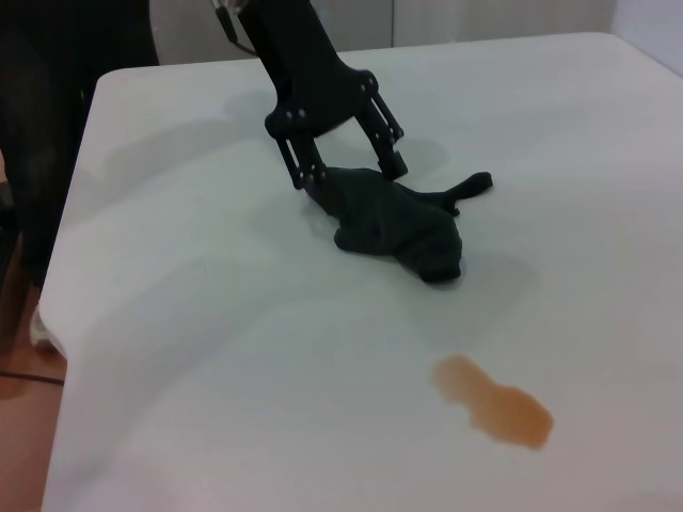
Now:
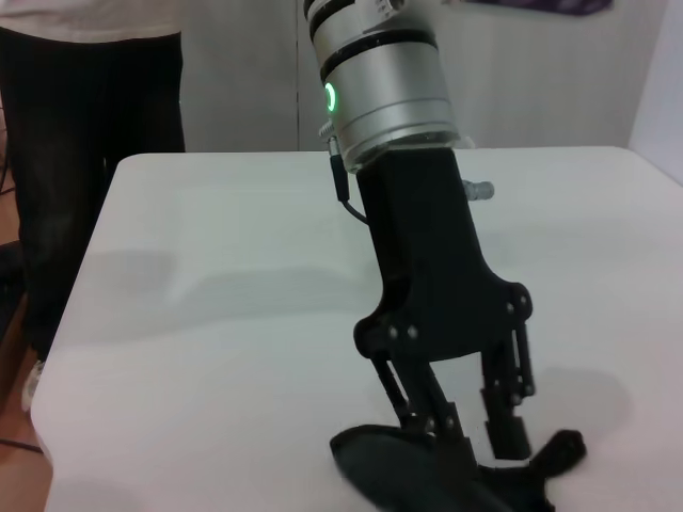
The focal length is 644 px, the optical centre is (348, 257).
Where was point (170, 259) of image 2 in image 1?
[154, 170]
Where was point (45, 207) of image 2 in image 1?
[27, 142]
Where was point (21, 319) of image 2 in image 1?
[19, 258]
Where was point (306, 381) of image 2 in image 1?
[297, 271]
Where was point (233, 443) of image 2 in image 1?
[231, 329]
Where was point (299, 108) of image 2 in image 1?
hidden
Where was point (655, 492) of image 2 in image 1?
[630, 343]
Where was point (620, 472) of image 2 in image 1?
[596, 328]
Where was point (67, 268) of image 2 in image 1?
[57, 203]
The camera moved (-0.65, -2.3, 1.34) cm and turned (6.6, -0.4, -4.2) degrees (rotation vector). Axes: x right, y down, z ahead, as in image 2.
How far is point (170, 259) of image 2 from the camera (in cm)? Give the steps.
In image 1: (154, 170)
Lens distortion: small
With the camera's turn undone = (154, 170) rotated by (-6.6, 0.4, 4.2) degrees = (165, 231)
Parallax in y = 231 - 259 = -28 px
Pixels from centre = 231 - 257 = -26 px
Depth = (focal length × move down - pixels from centre × move ahead) / parallax = (644 × (-2.3) - (-26) × 1.34) / (-28) = (-1481.2 - (-34.84)) / (-28) = -1446.36 / (-28) = 51.7 cm
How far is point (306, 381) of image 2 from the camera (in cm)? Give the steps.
In image 1: (297, 271)
Lens distortion: small
With the camera's turn undone = (297, 271) rotated by (-6.6, 0.4, 4.2) degrees = (297, 342)
Parallax in y = 342 - 381 = -39 px
Pixels from centre = 342 - 257 = 85 px
Depth = (focal length × move down - pixels from centre × move ahead) / parallax = (644 × (-2.3) - 85 × 1.34) / (-39) = (-1481.2 - 113.9) / (-39) = -1595.1 / (-39) = 40.9 cm
